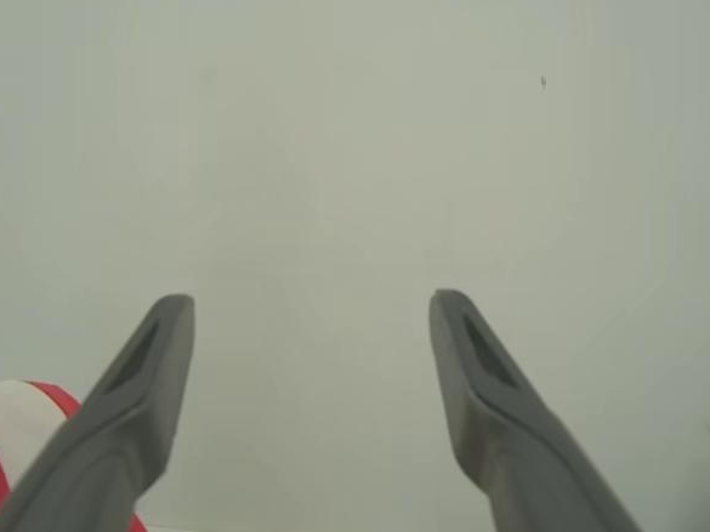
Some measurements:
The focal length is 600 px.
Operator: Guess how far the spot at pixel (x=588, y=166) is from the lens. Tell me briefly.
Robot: Maybe 0.502 metres.
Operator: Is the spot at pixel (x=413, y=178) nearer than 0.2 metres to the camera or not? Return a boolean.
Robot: false
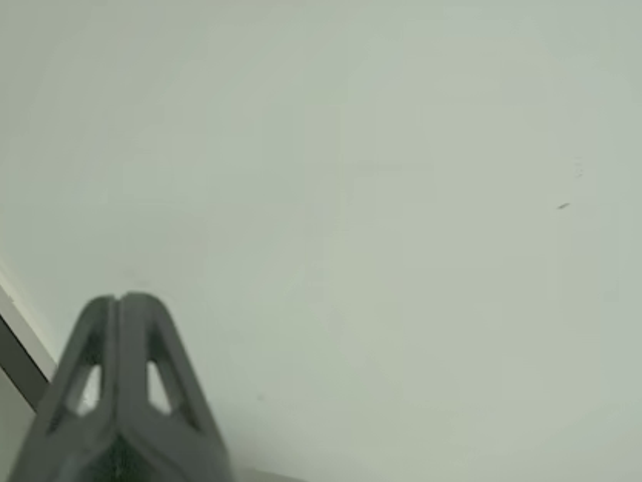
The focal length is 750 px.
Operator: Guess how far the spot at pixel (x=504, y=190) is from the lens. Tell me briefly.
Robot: Maybe 0.673 metres.
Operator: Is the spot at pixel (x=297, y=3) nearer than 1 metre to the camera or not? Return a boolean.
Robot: true
